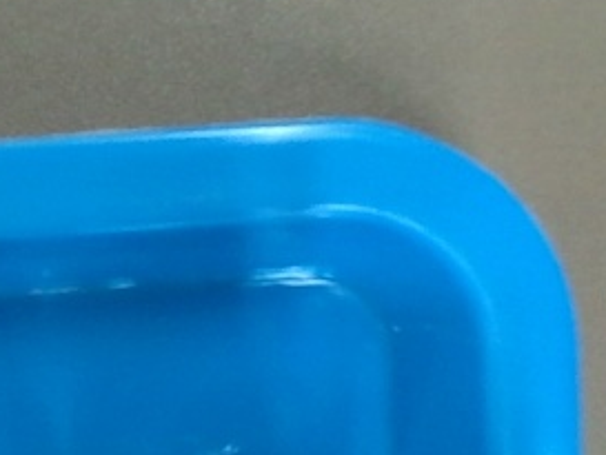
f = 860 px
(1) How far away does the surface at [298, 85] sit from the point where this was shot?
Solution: 15.8 centimeters
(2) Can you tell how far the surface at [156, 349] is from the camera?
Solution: 15.3 centimeters
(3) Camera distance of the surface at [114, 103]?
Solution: 15.5 centimeters
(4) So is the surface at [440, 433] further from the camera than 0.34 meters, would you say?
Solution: No
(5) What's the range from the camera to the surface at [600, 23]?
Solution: 16.3 centimeters
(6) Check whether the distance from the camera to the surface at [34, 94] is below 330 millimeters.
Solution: Yes
